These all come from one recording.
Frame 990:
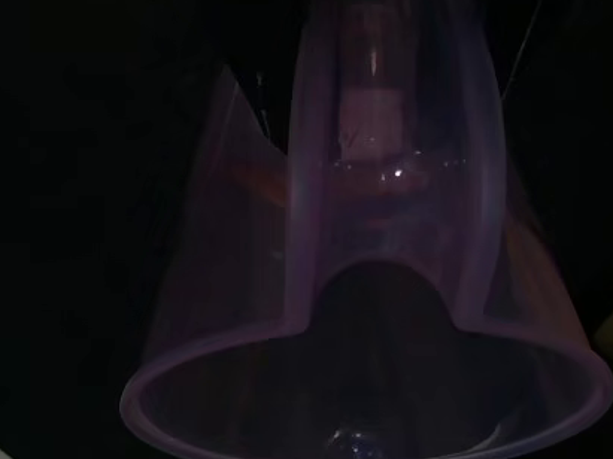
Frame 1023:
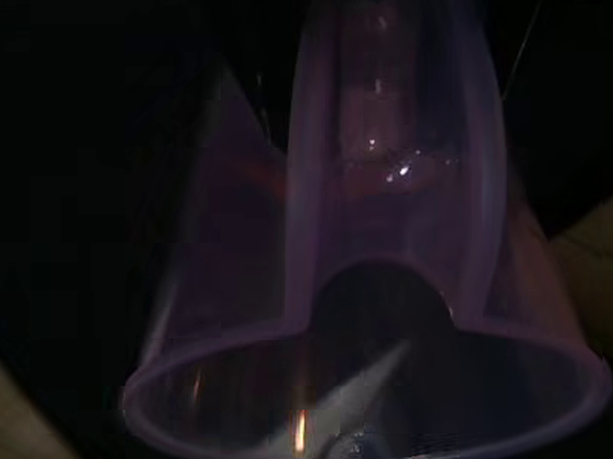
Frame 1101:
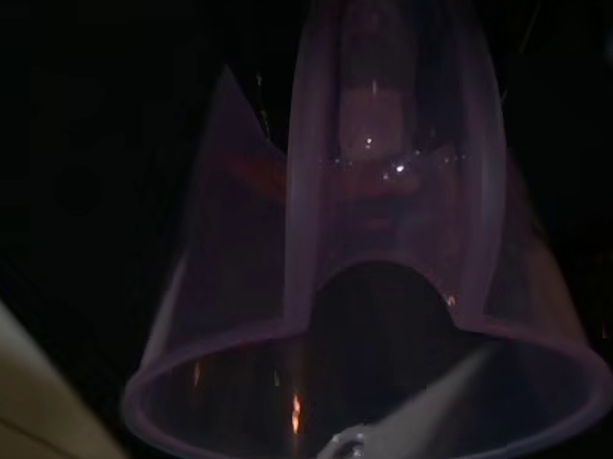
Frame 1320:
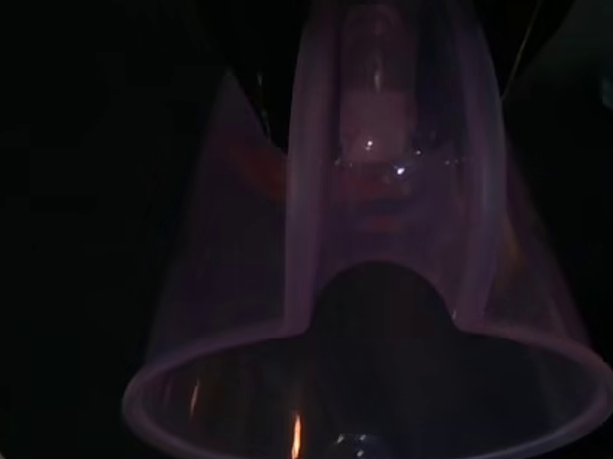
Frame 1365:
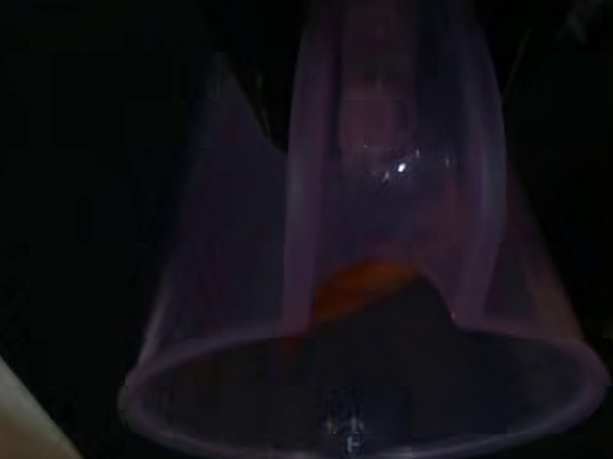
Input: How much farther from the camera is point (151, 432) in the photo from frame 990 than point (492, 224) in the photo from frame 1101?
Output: 4 cm
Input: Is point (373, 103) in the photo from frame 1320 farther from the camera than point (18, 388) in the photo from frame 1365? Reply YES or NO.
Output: NO
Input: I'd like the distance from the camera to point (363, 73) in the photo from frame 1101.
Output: 8 cm
